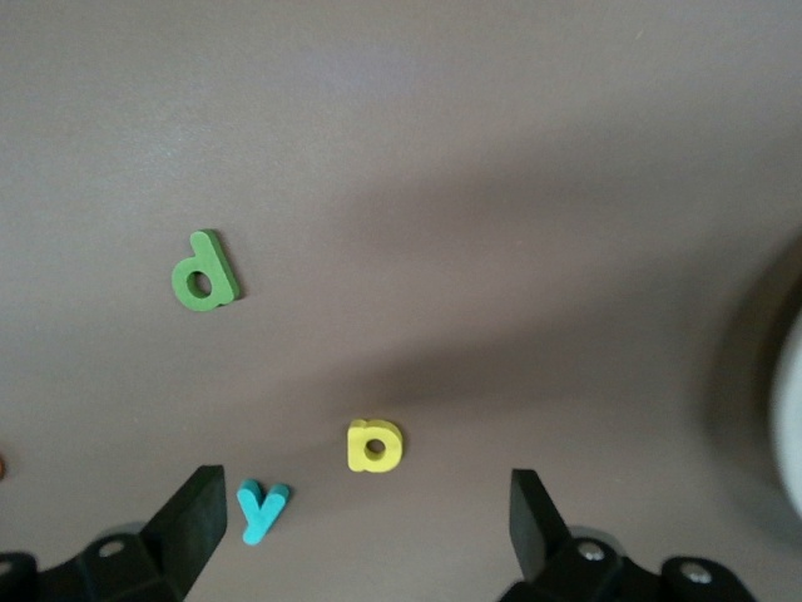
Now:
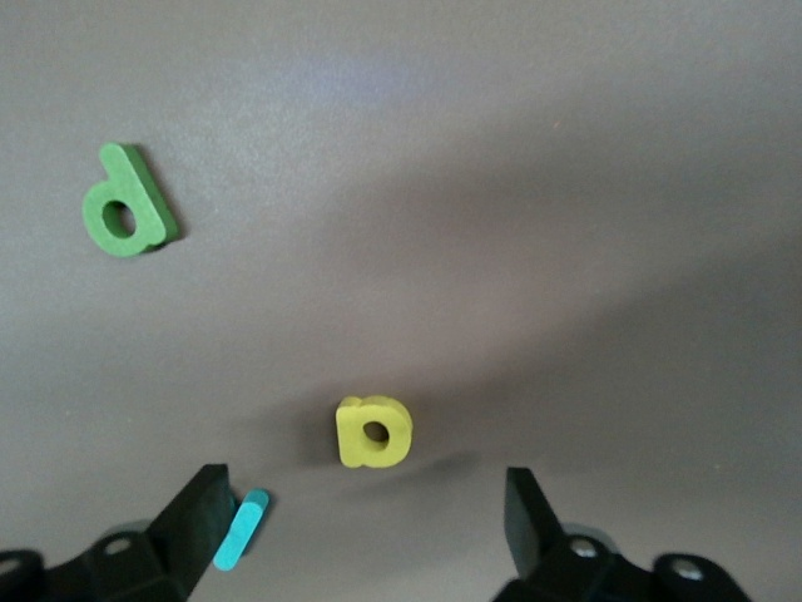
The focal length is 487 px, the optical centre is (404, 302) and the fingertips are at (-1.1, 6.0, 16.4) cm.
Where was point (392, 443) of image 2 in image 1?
[387, 454]
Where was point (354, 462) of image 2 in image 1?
[358, 467]
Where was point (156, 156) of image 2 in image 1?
[229, 239]
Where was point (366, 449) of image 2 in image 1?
[368, 458]
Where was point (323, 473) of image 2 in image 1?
[335, 472]
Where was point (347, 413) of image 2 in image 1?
[356, 432]
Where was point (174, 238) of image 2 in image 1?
[237, 298]
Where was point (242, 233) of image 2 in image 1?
[288, 296]
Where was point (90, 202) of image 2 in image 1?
[179, 272]
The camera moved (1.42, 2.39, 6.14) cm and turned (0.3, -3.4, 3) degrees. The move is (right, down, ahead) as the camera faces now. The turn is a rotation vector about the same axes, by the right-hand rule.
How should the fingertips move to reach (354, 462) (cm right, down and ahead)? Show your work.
In image 1: (358, 467)
Lens distortion: small
Without the rotation = (358, 467) rotated by (-0.3, 3.4, -3) degrees = (396, 471)
Shift in x = 396 − 354 = 42 px
Pixels from centre = 396 − 404 = -8 px
Depth = (focal length × move right − pixels from centre × move ahead) ÷ shift = (487 × 1.42 − (-8) × 6.14) ÷ 42 = (691.54 − (-49.12)) ÷ 42 = 740.66 ÷ 42 = 17.6 cm
Right of the camera = (x − centre x) × depth ÷ focal length = (354 − 404) × 17.6 ÷ 487 = -1.8 cm
Down from the camera = (y − centre y) × depth ÷ focal length = (462 − 302) × 17.6 ÷ 487 = 5.8 cm
Offset = (right, down, depth) − fingertips = (-1.8, 5.8, 17.6) − (-1.1, 6.0, 16.4) = (-0.7, -0.2, 1.2) cm
Between the fingers? maybe
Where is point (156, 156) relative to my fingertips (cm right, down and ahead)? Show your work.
In image 1: (229, 239)
Lens distortion: small
Without the rotation = (229, 239) rotated by (-0.3, 3.4, -3) degrees = (258, 251)
Shift in x = 258 − 156 = 102 px
Pixels from centre = 258 − 404 = -146 px
Depth = (focal length × move right − pixels from centre × move ahead) ÷ shift = (487 × 1.42 − (-146) × 6.14) ÷ 102 = (691.54 − (-896.44)) ÷ 102 = 1587.98 ÷ 102 = 15.6 cm
Right of the camera = (x − centre x) × depth ÷ focal length = (156 − 404) × 15.6 ÷ 487 = -7.9 cm
Down from the camera = (y − centre y) × depth ÷ focal length = (156 − 302) × 15.6 ÷ 487 = -4.7 cm
Offset = (right, down, depth) − fingertips = (-7.9, -4.7, 15.6) − (-1.1, 6.0, 16.4) = (-6.8, -10.7, -0.8) cm
Between the fingers? no
